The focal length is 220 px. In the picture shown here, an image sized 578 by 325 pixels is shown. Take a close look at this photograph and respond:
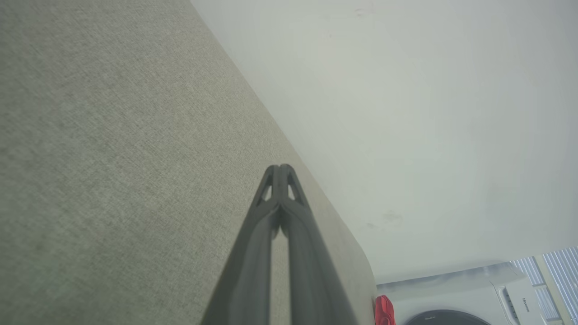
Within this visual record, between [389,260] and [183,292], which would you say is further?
[389,260]

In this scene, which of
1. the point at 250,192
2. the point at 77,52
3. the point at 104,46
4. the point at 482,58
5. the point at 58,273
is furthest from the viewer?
the point at 482,58

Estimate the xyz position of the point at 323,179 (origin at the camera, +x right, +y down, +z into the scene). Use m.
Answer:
(0.127, 0.090, 0.802)

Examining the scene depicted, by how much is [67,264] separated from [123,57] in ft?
0.549

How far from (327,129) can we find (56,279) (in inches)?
25.55

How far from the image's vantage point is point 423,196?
80.2 cm

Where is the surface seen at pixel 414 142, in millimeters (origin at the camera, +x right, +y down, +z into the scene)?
(394, -38, 686)

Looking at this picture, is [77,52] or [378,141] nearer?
[77,52]

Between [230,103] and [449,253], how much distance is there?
1.122 m

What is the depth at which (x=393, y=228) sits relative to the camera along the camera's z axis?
92.0cm

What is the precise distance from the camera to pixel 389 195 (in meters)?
0.816

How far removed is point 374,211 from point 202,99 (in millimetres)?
808

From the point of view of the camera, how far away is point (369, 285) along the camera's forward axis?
1.814 ft

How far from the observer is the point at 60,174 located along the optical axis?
0.411 feet

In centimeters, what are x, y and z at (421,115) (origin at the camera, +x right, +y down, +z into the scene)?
(38.7, -11.5, 63.5)

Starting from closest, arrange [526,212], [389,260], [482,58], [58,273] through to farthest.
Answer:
[58,273] < [482,58] < [526,212] < [389,260]

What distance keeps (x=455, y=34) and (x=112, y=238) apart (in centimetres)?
72.8

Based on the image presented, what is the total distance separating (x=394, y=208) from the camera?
2.793 feet

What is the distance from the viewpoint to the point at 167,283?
156mm

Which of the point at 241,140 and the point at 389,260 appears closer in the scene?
the point at 241,140

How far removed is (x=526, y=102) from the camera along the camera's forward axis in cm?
58.3

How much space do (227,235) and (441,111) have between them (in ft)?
2.212

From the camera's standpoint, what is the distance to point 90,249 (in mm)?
126
